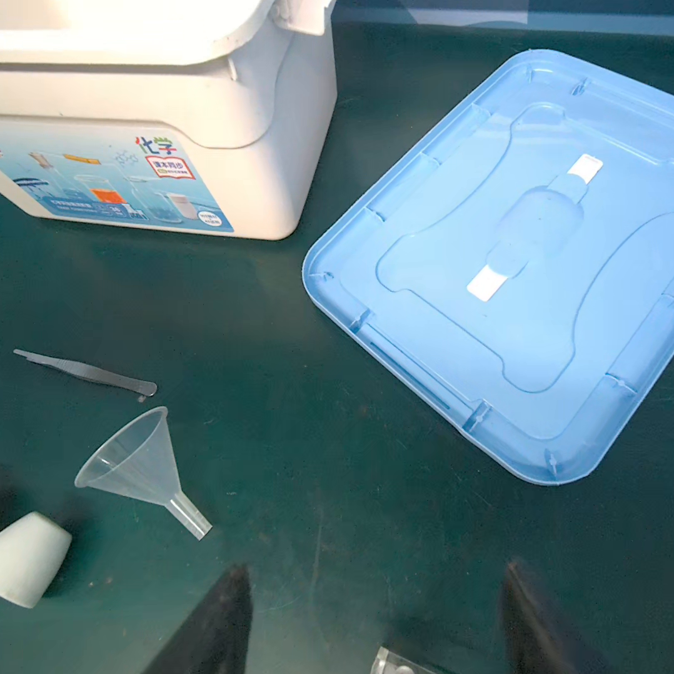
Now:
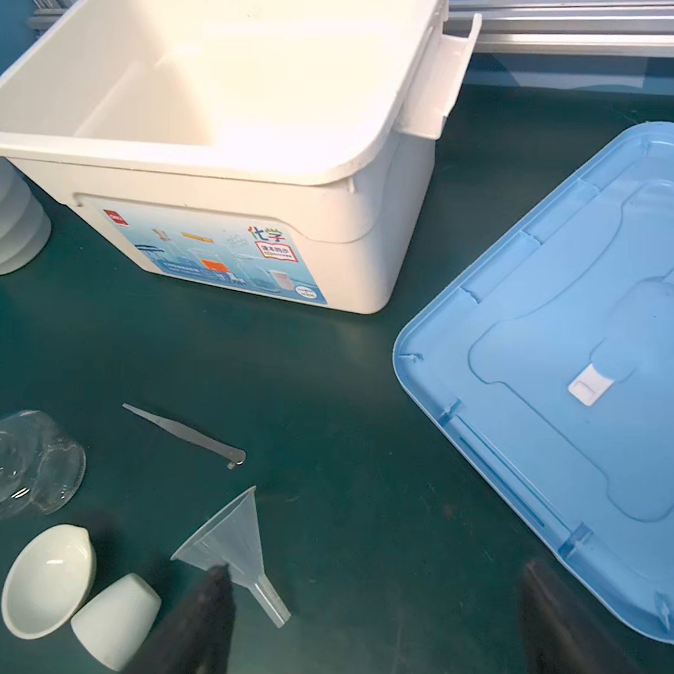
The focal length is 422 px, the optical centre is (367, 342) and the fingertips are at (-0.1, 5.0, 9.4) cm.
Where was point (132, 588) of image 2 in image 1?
[35, 525]
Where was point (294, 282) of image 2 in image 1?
[195, 207]
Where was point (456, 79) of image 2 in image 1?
out of view
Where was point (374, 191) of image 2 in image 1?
[263, 89]
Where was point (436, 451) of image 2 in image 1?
[349, 358]
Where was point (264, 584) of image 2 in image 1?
[182, 501]
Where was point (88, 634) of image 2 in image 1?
out of view
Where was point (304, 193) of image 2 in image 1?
[185, 83]
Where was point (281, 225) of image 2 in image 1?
[168, 131]
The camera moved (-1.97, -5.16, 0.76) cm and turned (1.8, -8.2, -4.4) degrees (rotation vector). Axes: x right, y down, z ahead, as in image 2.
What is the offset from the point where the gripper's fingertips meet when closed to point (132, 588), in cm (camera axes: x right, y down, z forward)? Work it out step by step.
Same point in image 1: (35, 525)
Lens distortion: small
Without the rotation = (35, 525) rotated by (-1.8, 8.2, 4.4) degrees = (108, 501)
Parallax in y = 501 − 588 = -87 px
Pixels from centre = 501 − 342 = 159 px
Depth = (focal length × move down − pixels from centre × move ahead) / parallax = (422 × (-5.16) − 159 × 0.76) / (-87) = (-2177.52 − 120.84) / (-87) = -2298.36 / (-87) = 26.4 cm
Right of the camera ≈ -14.8 cm
Down from the camera ≈ 14.5 cm
Offset = (right, down, depth) − fingertips = (-14.8, 14.5, 26.4) − (-0.1, 5.0, 9.4) = (-14.7, 9.5, 17.0) cm
Between the fingers? no
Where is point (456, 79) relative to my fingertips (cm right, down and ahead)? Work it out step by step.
Same point in image 1: out of view, so can't triangulate
Estimated depth ≈ 24.8 cm
Right of the camera ≈ 5.2 cm
Down from the camera ≈ -14.5 cm
Offset = (right, down, depth) − fingertips = (5.2, -14.5, 24.8) − (-0.1, 5.0, 9.4) = (5.3, -19.5, 15.4) cm
Between the fingers? no
